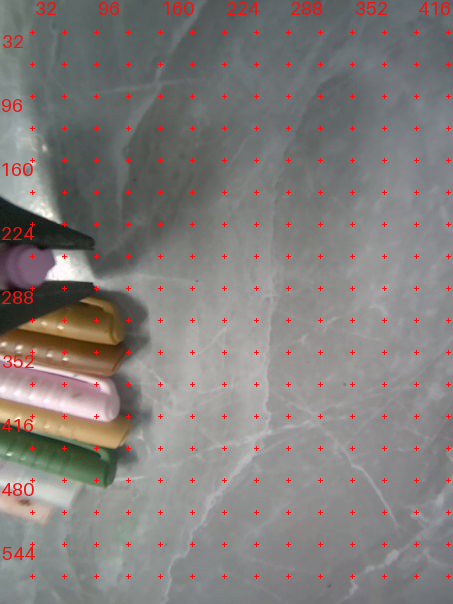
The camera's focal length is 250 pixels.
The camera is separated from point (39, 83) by 7.9cm.
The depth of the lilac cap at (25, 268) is 6.2cm.
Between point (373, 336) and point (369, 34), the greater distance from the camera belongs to point (373, 336).
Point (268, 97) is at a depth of 7.6cm.
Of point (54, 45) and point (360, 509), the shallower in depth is point (54, 45).
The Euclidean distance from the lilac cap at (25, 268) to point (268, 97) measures 8.6cm.
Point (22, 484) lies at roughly 12.9cm from the camera.
